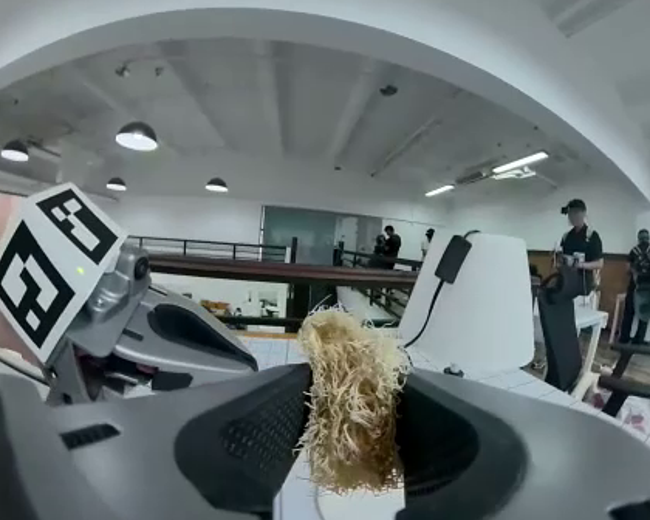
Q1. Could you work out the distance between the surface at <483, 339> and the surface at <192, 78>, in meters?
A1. 4.68

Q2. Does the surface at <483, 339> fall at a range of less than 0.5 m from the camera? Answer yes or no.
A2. Yes

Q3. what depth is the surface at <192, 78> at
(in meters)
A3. 2.96

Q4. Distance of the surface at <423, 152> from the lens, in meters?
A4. 4.47

